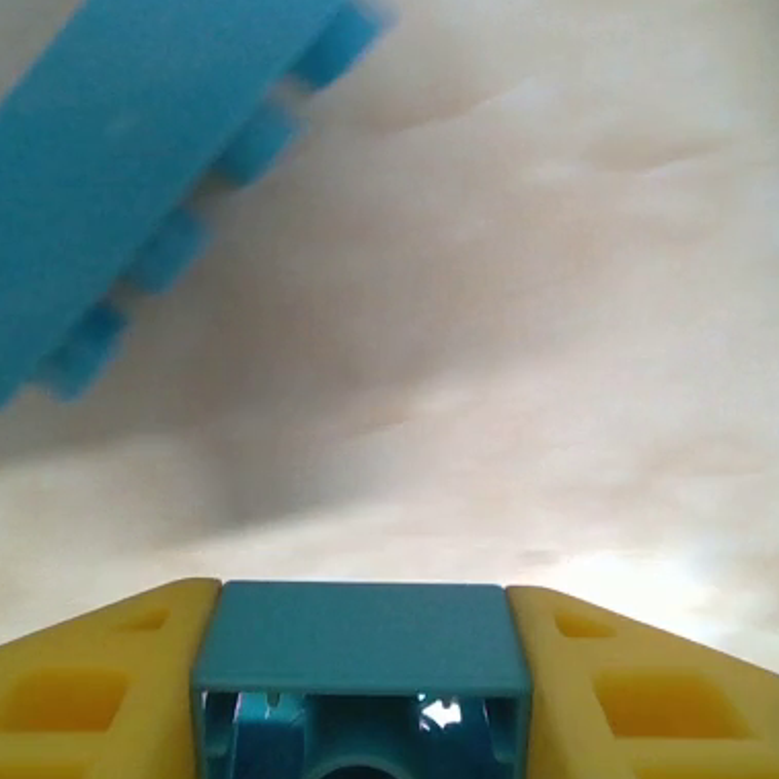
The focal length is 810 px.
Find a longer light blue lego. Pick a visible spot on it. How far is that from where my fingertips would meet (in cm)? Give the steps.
Where the fingertips would meet: pixel (363, 626), depth ≈ 9.4 cm
Longer light blue lego: pixel (62, 202), depth ≈ 8.1 cm
Forward = object depth - fingertip depth = 8.1 - 9.4 = -1.3 cm
Right of the fingertips ≈ -3.0 cm
Down from the fingertips ≈ -4.7 cm
Straight-line distance = sqrt(forward^2 + right^2 + down^2) = sqrt((-1.3)^2 + (-3.0)^2 + (-4.7)^2) = 5.7 cm
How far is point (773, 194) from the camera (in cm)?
13.1
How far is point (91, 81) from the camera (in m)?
0.079
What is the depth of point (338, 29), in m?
0.086
